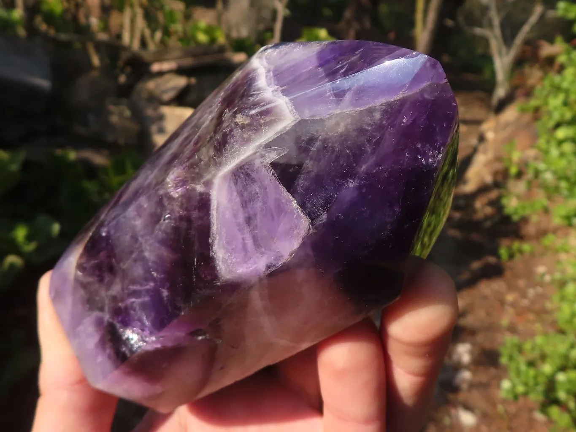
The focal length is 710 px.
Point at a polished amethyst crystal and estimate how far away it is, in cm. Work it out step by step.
Position in the image: (263, 222)
Endpoints: (82, 365), (442, 75)
Span in the image = sqrt((442 - 82)^2 + (365 - 75)^2) = 462 px
Actual span: about 10.3 cm
Depth = focal length * actual span / span in the image = 710 * 10.3 / 462 = 15.8 cm
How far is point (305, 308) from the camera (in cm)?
15.9
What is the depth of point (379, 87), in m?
0.156
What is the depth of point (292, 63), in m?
0.161
